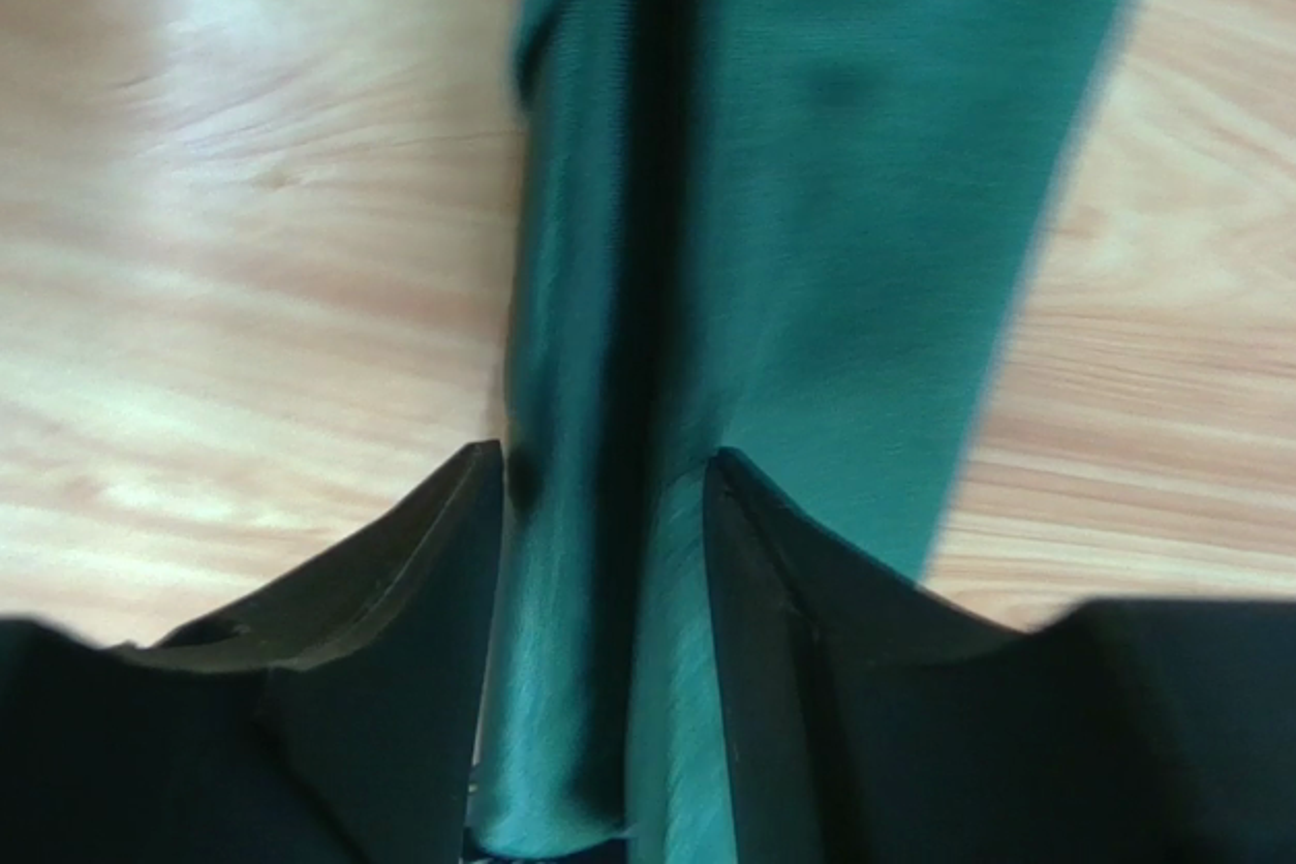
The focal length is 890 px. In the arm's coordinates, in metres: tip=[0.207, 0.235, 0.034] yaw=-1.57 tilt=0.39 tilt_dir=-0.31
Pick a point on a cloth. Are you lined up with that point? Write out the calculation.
Cloth: pixel (817, 36)
Going straight down, the gripper lands at: (590, 433)
Gap right in the picture ~ 0.037 m
Gap up in the picture ~ 0.065 m
Picture right, in the arm's axes = (cos(yaw), sin(yaw)) = (cos(-1.57), sin(-1.57)) = (0.001, -1.000)
Picture up, in the arm's axes = (-sin(yaw), cos(yaw)) = (1.000, 0.001)
Move = gap right * picture right + gap up * picture up = 0.037 * (0.001, -1.000) + 0.065 * (1.000, 0.001) = (0.065, -0.037) m
New position = tip + move = (0.207, 0.235) + (0.065, -0.037) = (0.272, 0.198) m
Length of the move = sqrt(0.065**2 + (-0.037)**2) = 0.075 m
Lined up (within 0.02 m)? 0.075 >= 0.02, so no
